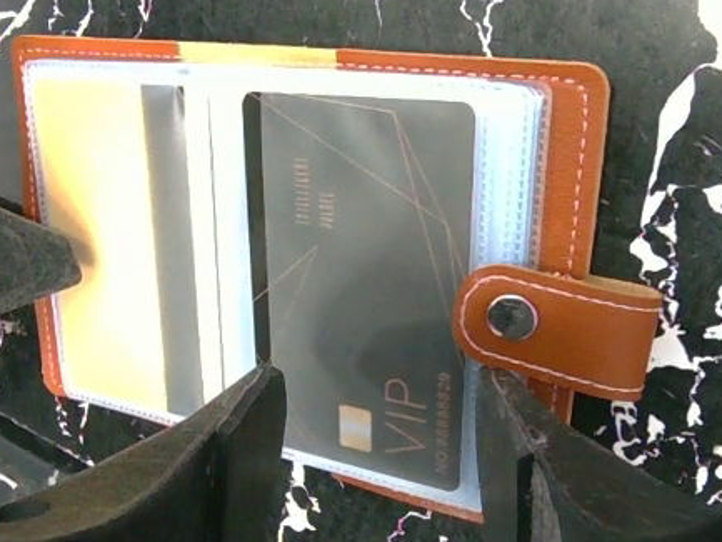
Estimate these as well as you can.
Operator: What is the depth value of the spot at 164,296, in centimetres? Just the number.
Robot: 19.0
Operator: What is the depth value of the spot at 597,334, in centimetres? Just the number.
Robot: 13.3
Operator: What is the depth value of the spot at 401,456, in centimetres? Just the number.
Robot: 16.6
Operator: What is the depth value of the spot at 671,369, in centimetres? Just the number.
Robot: 14.2
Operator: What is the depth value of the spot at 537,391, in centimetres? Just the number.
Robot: 14.6
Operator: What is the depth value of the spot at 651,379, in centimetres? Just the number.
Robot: 14.5
